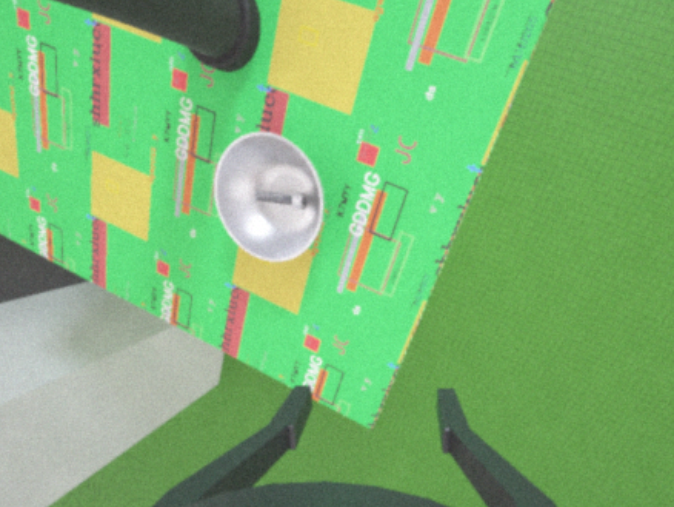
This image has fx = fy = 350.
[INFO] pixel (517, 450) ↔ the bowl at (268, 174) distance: 145.3 cm
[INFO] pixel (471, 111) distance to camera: 33.4 cm
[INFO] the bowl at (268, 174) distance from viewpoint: 44.2 cm
